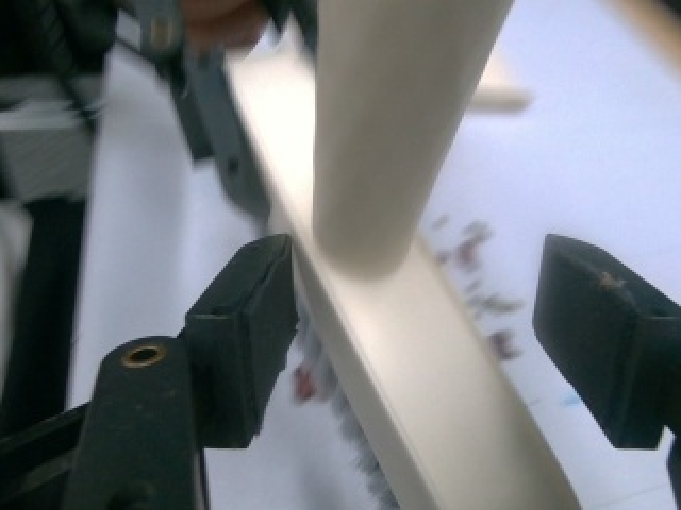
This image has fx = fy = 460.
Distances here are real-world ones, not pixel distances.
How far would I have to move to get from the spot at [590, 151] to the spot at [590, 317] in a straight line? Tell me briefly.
Straight-line distance, the spot at [590, 151] to the spot at [590, 317]: 29.8cm.
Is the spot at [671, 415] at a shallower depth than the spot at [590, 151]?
yes
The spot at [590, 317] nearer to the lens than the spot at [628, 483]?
yes
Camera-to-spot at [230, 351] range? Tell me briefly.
Measured from the camera, the spot at [230, 351] is 7.3cm away.
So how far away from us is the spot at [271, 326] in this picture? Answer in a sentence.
The range from the camera to the spot at [271, 326] is 8.5cm.
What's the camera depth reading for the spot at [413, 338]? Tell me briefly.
The camera depth at the spot at [413, 338] is 9.0cm.
